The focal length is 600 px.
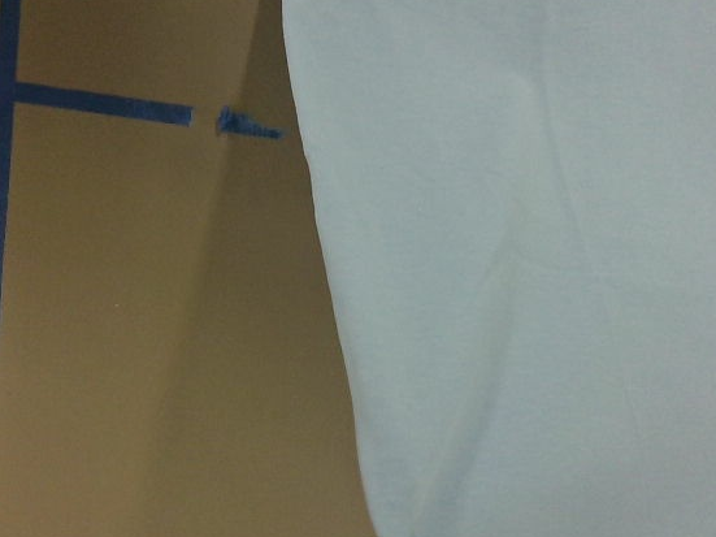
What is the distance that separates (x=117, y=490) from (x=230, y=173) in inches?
7.37

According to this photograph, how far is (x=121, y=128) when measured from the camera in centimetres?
30.4

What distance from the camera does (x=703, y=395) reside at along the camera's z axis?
33.4 cm

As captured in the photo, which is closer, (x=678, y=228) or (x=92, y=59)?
(x=92, y=59)

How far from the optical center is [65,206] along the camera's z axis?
12.09 inches

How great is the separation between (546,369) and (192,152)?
21.4 centimetres

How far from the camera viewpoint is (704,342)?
33.2cm

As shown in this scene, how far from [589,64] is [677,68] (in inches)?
1.93

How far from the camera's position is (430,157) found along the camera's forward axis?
29.0cm

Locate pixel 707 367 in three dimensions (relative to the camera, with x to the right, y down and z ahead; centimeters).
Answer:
(19.1, 5.4, 33.3)

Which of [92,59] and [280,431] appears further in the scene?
[280,431]

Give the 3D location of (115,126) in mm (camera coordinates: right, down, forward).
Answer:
(-123, -72, 303)

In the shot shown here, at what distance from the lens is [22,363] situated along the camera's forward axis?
1.049ft

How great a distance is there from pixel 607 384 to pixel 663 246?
8.0 centimetres

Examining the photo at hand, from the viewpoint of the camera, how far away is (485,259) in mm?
300

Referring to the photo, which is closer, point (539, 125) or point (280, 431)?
point (539, 125)

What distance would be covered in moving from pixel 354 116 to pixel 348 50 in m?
0.032

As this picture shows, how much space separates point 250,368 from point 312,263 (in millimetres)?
68

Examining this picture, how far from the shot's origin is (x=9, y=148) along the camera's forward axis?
0.299 meters

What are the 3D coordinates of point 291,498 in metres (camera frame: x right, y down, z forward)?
(-0.038, 0.131, 0.348)

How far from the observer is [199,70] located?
0.991 feet
